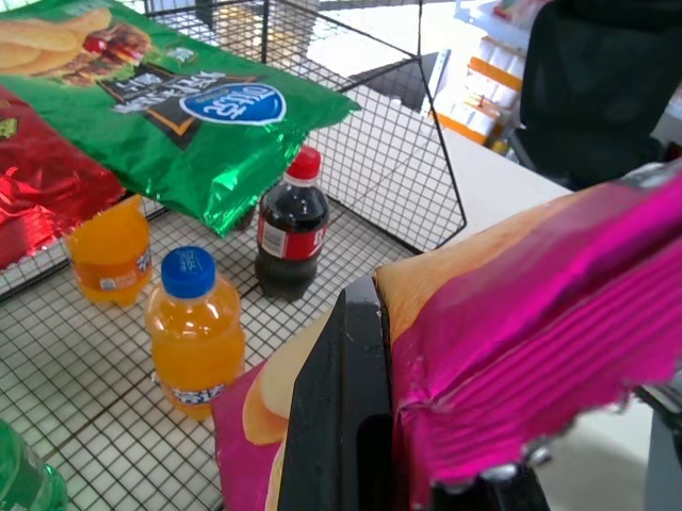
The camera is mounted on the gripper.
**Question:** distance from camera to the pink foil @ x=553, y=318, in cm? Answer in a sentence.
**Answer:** Its depth is about 6.1cm.

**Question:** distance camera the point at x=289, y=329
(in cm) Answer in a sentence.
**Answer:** It's roughly 39.0cm from the lens.

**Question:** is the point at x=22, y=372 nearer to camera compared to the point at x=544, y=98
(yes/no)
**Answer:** yes

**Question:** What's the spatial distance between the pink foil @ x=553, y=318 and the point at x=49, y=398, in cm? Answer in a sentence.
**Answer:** That's roughly 36.4cm.

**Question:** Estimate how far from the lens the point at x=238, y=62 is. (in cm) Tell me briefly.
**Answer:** About 25.7cm from the camera.

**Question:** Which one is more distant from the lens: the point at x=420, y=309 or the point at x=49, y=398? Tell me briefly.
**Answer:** the point at x=49, y=398

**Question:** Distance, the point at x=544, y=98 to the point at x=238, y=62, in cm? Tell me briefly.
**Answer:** roughly 124.3cm

